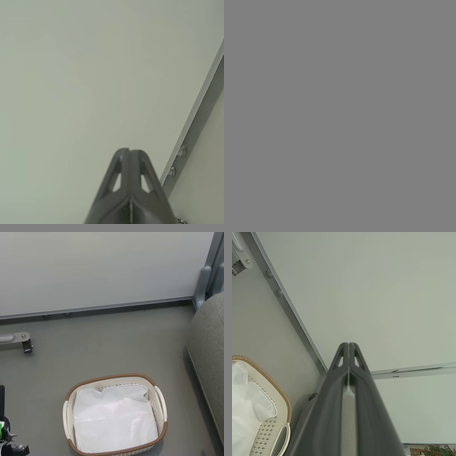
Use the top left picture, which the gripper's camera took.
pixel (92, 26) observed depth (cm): 67.1
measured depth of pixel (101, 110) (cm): 76.5
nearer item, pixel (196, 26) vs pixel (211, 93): pixel (196, 26)
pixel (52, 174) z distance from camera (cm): 84.2
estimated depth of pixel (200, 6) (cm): 67.1
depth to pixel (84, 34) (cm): 67.8
